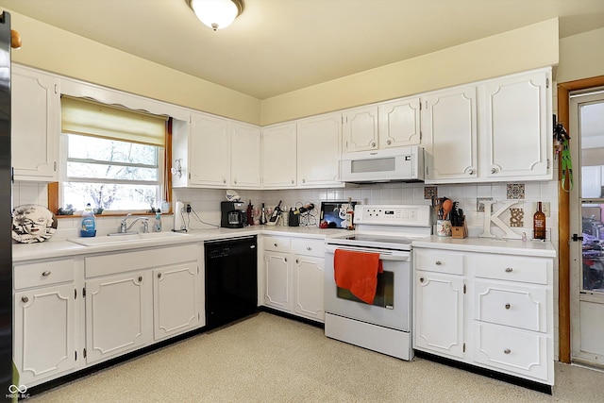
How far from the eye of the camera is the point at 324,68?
2.99m

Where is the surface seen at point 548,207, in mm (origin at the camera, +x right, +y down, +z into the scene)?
(1916, 44, 2467)

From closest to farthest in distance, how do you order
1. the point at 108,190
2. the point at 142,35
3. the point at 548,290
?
the point at 548,290 → the point at 142,35 → the point at 108,190

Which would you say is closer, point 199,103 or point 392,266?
point 392,266

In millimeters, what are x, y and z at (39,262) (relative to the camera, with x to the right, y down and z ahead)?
(-1605, 375, 1940)

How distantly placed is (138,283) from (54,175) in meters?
0.98

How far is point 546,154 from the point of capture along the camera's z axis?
225 cm

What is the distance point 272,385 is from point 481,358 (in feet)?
4.75

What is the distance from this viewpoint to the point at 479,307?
2193 millimetres

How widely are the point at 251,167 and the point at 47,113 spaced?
195 cm

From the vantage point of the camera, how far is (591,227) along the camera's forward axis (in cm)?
245

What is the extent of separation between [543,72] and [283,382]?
2.81 metres

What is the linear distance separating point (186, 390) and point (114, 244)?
1105 millimetres

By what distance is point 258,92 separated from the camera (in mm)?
3666

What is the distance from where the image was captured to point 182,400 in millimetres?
1941

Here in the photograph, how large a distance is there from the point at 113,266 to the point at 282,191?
217cm

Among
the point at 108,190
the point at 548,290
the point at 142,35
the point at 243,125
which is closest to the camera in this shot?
the point at 548,290

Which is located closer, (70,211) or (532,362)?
(532,362)

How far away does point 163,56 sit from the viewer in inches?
107

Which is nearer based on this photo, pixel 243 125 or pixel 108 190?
pixel 108 190

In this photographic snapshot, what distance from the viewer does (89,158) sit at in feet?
9.14

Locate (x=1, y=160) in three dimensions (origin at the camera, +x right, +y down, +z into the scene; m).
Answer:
(-0.63, -0.08, 0.66)

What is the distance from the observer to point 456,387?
208cm
